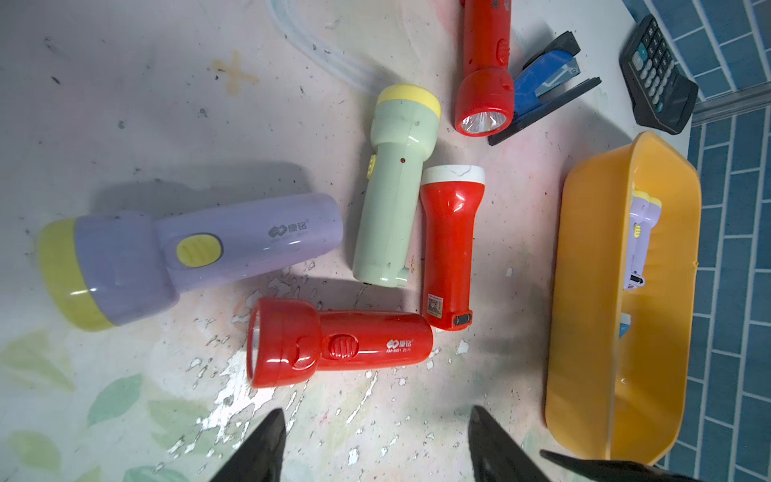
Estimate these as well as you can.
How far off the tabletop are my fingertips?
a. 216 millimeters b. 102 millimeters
b.
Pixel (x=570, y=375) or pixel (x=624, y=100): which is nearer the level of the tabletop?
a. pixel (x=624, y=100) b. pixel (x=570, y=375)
a.
